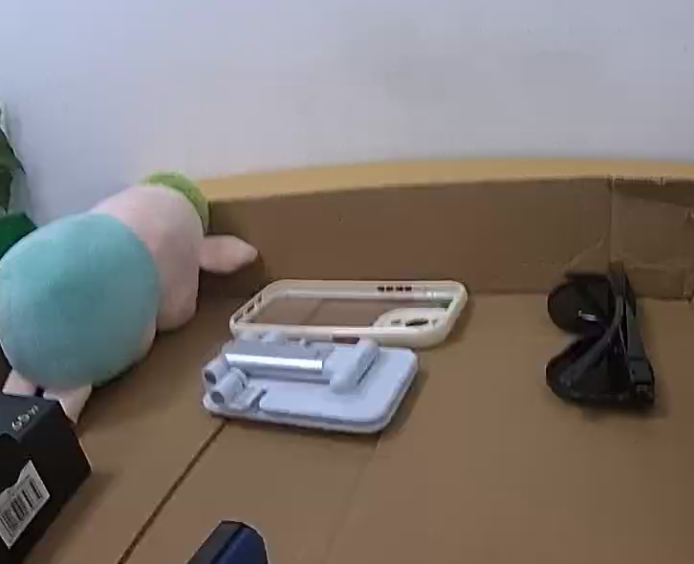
Check whether the distance from the camera to the pale blue folding phone stand near (314,380) is below 40cm.
1. Yes 2. No
Answer: 1. Yes
nearer the camera? the black charger box near (9,471) or the cream phone case near (347,311)
1. the cream phone case 2. the black charger box
Answer: 2. the black charger box
Compute the norm of the vector from the cream phone case near (347,311) to the black charger box near (9,471).
1. 12cm 2. 23cm 3. 47cm
Answer: 2. 23cm
Does the camera see the spot at (48,146) from a shorter distance than the spot at (91,548)?
1. Yes 2. No
Answer: 2. No
The spot at (533,56) is it farther from camera than the spot at (98,29)?
1. Yes 2. No
Answer: 2. No
i need the depth for the spot at (662,368)
1. 27cm 2. 13cm 3. 6cm 4. 3cm
Answer: 1. 27cm
What's the distance from my viewpoint to the spot at (462,10)?
1. 289cm 2. 78cm 3. 150cm 4. 556cm
Answer: 2. 78cm
